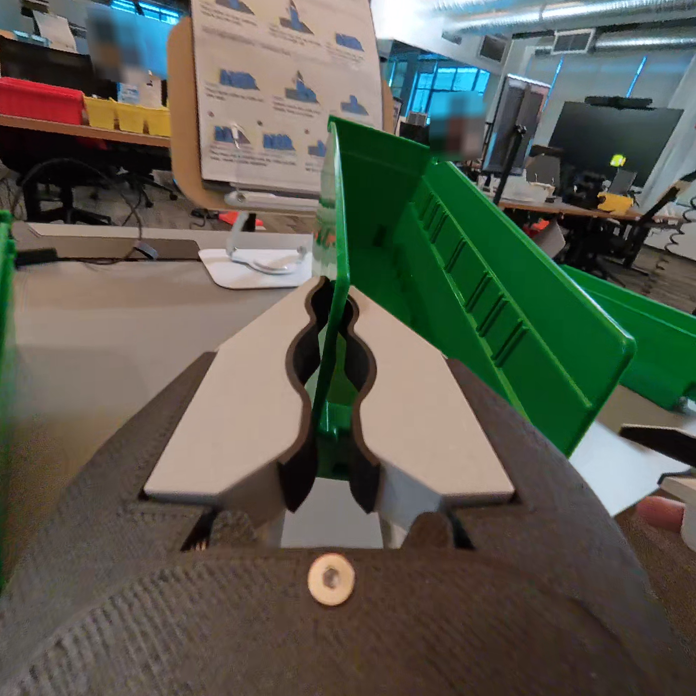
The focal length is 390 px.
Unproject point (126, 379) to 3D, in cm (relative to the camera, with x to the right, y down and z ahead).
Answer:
(-20.9, 2.8, 36.2)

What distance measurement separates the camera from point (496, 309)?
0.20 metres

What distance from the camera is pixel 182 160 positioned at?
0.46 metres

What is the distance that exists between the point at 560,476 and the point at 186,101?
1.825 ft

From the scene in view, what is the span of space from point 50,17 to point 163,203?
72.14 inches

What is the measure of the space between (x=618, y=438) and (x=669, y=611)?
3.405 feet

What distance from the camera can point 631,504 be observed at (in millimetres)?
366

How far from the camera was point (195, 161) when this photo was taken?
464mm

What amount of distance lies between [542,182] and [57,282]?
13.724ft

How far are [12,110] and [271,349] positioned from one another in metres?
1.90

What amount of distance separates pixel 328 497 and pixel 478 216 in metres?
0.23

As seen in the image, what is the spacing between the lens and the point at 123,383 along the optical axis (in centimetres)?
35.8

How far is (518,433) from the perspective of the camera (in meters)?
0.08

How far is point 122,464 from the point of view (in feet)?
0.23

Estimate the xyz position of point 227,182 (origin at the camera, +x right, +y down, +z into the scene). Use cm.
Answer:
(-15.7, -21.7, 48.0)

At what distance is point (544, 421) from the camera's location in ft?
0.53

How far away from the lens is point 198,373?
0.292ft

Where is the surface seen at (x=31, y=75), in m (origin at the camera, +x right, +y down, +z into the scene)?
(-1.687, -1.457, 1.896)
